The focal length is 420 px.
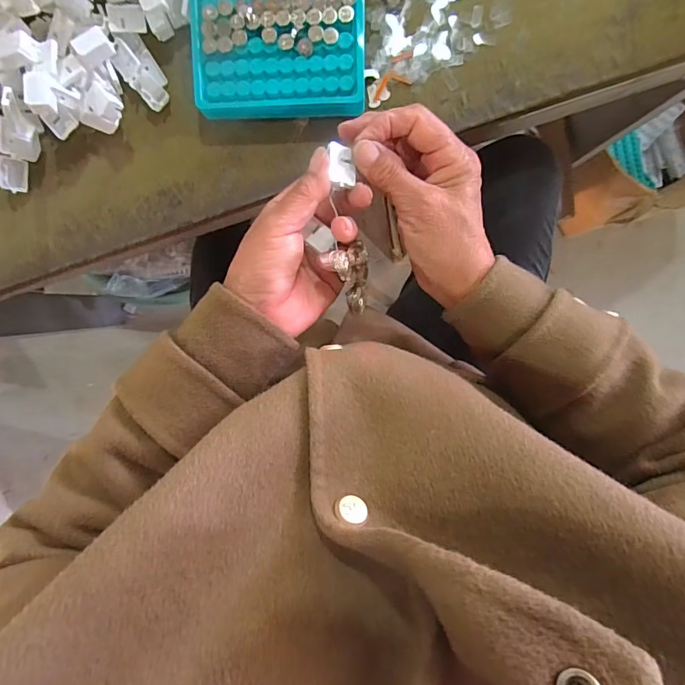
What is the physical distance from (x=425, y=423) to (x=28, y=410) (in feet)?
4.159

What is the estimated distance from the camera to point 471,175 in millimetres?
269

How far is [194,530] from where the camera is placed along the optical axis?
0.585ft

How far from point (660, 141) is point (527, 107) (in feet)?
2.474

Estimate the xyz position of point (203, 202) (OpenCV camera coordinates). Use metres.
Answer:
(-0.117, -0.117, 0.357)

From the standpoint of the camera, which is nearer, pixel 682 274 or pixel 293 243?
pixel 293 243

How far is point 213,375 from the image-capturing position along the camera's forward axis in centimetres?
26.9

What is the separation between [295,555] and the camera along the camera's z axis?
7.34 inches

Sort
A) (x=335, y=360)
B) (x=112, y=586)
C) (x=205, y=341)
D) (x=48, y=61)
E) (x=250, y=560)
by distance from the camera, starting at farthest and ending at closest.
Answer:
1. (x=48, y=61)
2. (x=205, y=341)
3. (x=335, y=360)
4. (x=250, y=560)
5. (x=112, y=586)

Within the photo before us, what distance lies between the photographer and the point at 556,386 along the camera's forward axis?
0.929 feet

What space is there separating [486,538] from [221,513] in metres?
0.115

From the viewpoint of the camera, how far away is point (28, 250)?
0.369 m

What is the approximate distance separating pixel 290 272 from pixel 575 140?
0.653 meters

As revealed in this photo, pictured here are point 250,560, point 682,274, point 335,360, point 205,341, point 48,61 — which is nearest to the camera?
point 250,560

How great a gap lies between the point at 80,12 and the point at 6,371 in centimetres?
102.2

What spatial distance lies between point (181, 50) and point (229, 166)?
0.098 m

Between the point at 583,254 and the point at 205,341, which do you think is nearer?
the point at 205,341

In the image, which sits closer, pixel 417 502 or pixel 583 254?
pixel 417 502

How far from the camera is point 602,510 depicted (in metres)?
0.162

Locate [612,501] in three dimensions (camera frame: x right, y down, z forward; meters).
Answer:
(0.104, 0.061, 0.163)

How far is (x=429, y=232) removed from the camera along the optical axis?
264mm

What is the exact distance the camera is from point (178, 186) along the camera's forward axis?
1.158ft

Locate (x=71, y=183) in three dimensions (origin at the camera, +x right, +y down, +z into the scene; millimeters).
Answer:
(-226, -132, 354)
